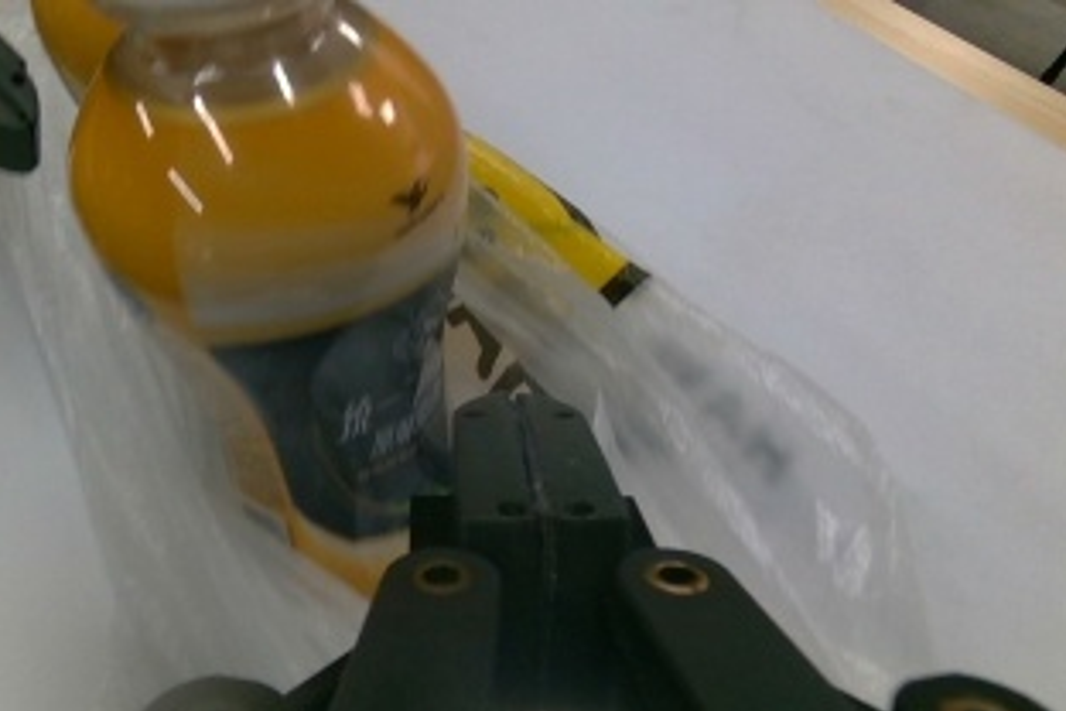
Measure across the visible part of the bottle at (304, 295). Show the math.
Actual size ≈ 4.8 cm
Endpoints: (134, 295), (449, 295)
Size in pixels = 449 - 134 = 315 px
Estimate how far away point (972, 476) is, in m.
0.213
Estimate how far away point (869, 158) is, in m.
0.294
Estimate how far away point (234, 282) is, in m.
0.099
